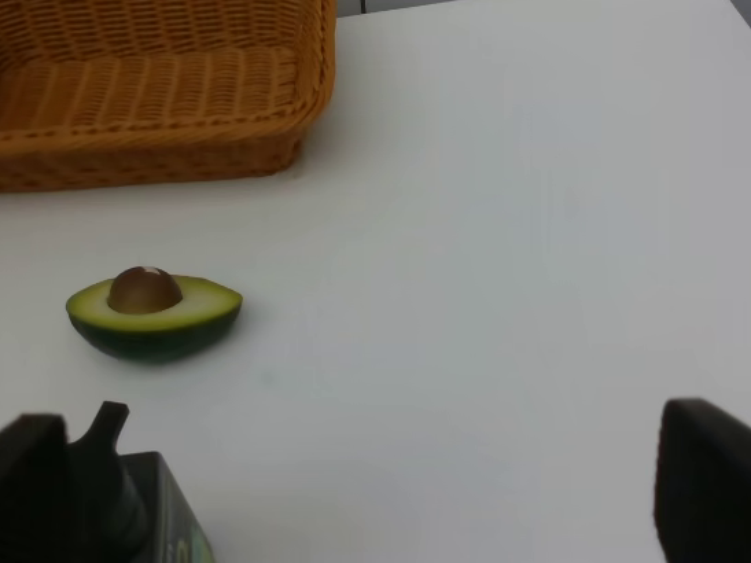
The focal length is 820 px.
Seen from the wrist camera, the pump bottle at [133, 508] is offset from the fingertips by 2.8 inches to the left.
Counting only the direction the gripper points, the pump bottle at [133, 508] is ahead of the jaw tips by 4.9 inches.
